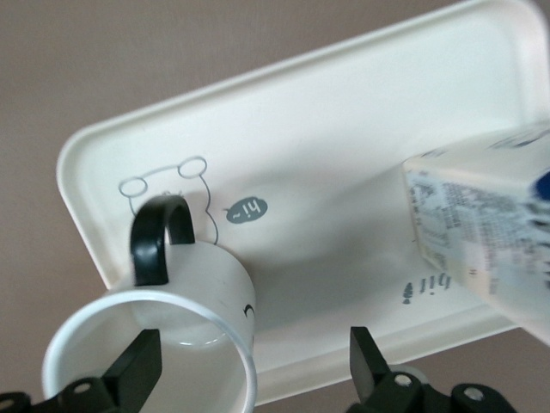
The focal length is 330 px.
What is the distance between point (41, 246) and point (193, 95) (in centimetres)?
14.3

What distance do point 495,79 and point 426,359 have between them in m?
0.202

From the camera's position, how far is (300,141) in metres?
0.213

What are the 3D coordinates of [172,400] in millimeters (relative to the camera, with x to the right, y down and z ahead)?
(-64, 115, 201)

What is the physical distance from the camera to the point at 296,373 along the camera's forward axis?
24.9 cm

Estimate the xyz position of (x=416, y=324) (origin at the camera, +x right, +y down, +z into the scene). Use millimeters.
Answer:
(103, 85, 246)

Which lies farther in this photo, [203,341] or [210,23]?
[203,341]

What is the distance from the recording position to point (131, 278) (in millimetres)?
167

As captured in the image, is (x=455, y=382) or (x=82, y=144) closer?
(x=82, y=144)

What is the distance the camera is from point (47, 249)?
221 millimetres

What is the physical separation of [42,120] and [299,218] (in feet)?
0.563

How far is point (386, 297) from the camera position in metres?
0.240

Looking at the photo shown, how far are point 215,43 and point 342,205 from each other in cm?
12.8

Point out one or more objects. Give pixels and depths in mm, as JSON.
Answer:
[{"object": "white cup", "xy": [193, 297], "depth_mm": 146}, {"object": "cream tray", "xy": [344, 129], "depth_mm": 212}]

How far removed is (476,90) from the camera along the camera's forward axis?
0.689 ft

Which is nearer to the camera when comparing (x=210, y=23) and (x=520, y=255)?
(x=520, y=255)

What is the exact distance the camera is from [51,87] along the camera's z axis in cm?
19.9

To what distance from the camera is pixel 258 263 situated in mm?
230
